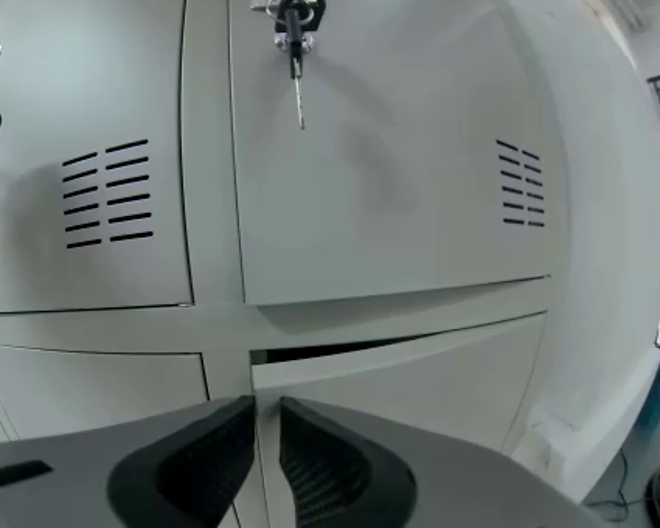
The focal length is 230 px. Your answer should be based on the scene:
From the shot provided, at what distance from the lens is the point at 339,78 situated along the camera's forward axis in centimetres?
10.8

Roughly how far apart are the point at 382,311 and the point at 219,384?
0.11m

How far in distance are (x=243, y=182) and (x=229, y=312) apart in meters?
0.07

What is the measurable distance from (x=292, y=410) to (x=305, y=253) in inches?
2.87

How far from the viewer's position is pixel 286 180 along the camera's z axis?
10.8 cm

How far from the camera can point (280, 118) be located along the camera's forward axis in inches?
4.07

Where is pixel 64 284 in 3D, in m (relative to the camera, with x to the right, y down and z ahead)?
(-0.166, 0.010, 0.089)

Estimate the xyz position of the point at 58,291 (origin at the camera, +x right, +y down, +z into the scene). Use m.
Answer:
(-0.173, 0.014, 0.088)

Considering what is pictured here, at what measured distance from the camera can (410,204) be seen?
12.8cm

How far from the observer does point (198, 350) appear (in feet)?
0.38

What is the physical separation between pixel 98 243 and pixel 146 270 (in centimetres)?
3.9

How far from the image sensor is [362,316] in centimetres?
13.7

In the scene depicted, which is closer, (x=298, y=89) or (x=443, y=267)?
(x=298, y=89)

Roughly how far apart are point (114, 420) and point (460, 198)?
28.2 cm

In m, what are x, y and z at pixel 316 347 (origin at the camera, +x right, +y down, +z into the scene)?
(-0.007, 0.049, 0.134)

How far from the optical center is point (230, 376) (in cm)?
12.1

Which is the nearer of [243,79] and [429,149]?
[243,79]

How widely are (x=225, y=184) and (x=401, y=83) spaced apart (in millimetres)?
115

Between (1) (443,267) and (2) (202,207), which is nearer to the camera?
(2) (202,207)

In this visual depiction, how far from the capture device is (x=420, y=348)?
0.14 m

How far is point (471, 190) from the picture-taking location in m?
0.14
